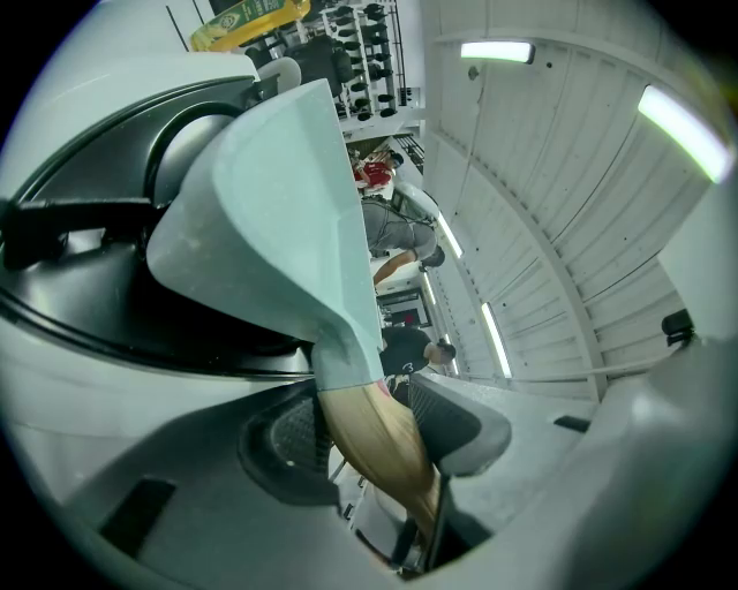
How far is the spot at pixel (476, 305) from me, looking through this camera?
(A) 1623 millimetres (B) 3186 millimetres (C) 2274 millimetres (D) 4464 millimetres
(B) 3186 millimetres
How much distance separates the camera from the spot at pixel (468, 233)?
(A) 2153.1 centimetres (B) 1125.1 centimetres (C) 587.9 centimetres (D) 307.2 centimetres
(D) 307.2 centimetres
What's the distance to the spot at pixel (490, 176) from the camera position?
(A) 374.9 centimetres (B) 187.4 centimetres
(B) 187.4 centimetres
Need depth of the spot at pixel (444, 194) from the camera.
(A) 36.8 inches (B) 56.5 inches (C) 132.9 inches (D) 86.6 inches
(C) 132.9 inches
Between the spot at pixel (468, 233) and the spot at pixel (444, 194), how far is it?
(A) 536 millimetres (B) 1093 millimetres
(B) 1093 millimetres
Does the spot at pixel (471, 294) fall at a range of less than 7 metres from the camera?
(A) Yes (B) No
(A) Yes
